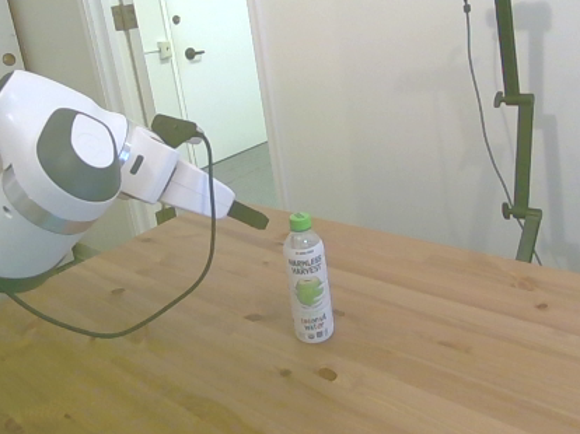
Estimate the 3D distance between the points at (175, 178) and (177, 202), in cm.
2.6
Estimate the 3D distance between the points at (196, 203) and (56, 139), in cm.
15.5
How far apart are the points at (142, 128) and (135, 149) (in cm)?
3.3
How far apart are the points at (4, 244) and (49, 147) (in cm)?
10.0
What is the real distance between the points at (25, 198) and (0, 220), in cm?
3.6
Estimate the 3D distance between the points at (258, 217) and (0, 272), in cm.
29.3
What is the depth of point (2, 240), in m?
0.514
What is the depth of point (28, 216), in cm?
49.2
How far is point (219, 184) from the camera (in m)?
0.608
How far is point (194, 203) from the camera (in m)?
0.594
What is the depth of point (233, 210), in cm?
67.2
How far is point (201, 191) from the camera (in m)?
0.597
